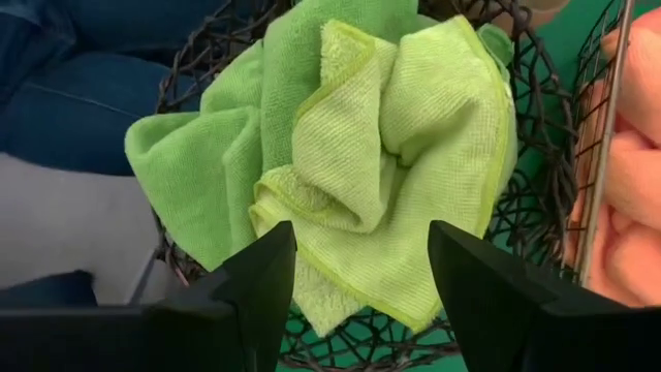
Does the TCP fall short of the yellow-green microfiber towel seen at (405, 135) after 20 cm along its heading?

Nope.

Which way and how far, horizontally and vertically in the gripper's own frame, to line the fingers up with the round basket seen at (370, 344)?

Right by 1.9 cm, down by 13.8 cm.

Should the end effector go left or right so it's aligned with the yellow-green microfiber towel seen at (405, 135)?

Right.

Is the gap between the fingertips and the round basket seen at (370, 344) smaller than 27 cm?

Yep.

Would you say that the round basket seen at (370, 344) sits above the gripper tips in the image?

Nope.

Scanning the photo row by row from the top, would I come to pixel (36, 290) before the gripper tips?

Nope.

